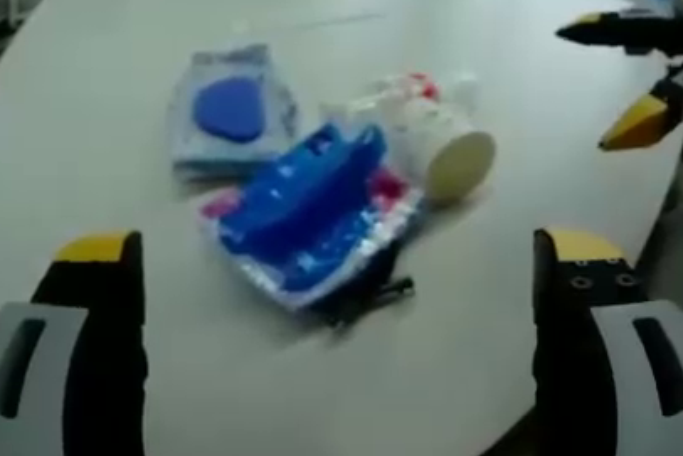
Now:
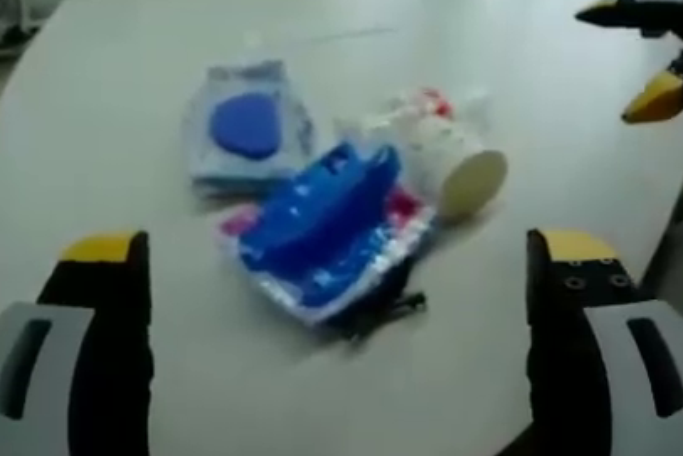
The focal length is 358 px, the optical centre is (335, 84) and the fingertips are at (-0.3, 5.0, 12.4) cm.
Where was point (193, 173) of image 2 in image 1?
[176, 157]
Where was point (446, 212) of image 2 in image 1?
[433, 195]
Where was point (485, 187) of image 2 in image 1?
[473, 171]
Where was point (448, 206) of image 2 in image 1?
[434, 188]
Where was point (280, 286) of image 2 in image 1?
[261, 270]
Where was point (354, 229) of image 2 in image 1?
[337, 211]
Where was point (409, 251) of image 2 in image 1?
[396, 235]
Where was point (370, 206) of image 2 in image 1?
[354, 187]
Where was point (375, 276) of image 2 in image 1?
[361, 260]
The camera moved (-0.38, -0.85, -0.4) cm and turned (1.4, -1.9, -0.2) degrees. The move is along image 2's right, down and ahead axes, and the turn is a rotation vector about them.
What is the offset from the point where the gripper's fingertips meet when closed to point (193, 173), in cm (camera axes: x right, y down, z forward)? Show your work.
Match in image 1: (176, 157)
Lens distortion: too large to triangulate
Depth by eye ~ 28.5 cm
Right of the camera ~ -12.3 cm
Down from the camera ~ 7.7 cm
From the fingertips = (right, down, depth) - fingertips = (-12.3, 7.7, 28.5) - (-0.3, 5.0, 12.4) = (-12.0, 2.7, 16.1) cm
Between the fingers? no
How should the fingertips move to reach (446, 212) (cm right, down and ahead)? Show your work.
Match in image 1: (433, 195)
Lens distortion: too large to triangulate
Depth by eye ~ 27.4 cm
Right of the camera ~ 9.2 cm
Down from the camera ~ 10.6 cm
From the fingertips = (right, down, depth) - fingertips = (9.2, 10.6, 27.4) - (-0.3, 5.0, 12.4) = (9.5, 5.6, 15.0) cm
Between the fingers? no
